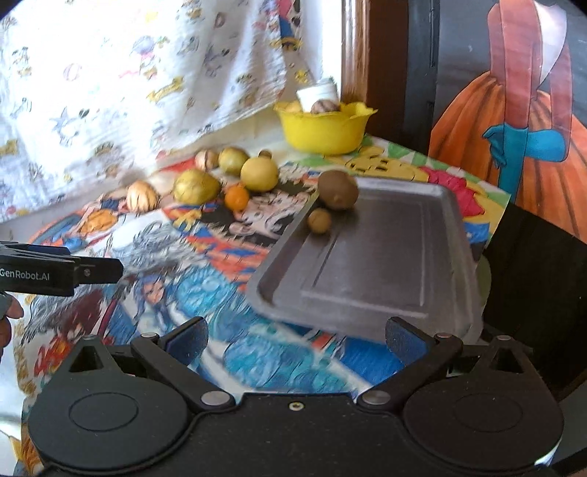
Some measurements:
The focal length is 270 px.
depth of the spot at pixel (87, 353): 7 cm
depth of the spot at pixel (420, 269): 26 cm
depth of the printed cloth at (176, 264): 28 cm
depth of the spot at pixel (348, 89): 59 cm
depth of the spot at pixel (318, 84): 46 cm
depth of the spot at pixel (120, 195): 42 cm
